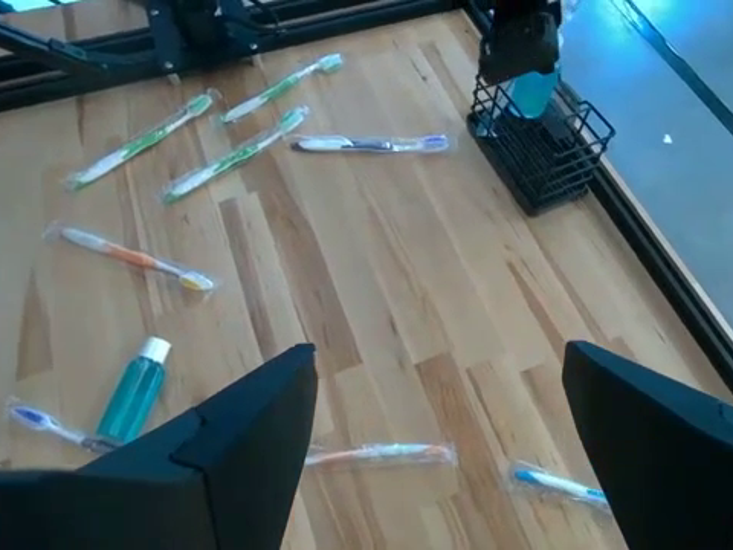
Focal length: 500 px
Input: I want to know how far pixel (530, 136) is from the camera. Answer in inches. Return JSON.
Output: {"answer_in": 21.8}
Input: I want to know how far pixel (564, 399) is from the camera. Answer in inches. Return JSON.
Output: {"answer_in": 17.9}
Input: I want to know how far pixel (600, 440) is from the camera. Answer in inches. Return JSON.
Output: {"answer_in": 3.5}
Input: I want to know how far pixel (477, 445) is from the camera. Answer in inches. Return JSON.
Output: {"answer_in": 17.2}
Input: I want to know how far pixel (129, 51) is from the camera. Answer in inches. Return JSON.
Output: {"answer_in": 26.5}
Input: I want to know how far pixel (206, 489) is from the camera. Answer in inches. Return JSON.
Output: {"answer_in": 2.3}
